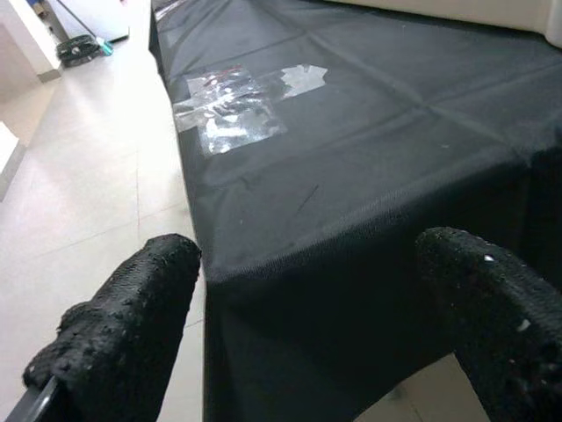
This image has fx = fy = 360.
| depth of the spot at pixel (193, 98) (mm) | 321 |
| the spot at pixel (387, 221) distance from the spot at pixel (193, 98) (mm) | 226 |
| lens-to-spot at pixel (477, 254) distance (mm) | 77 |
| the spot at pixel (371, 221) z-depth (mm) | 166 |
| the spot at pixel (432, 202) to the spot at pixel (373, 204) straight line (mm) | 27 |
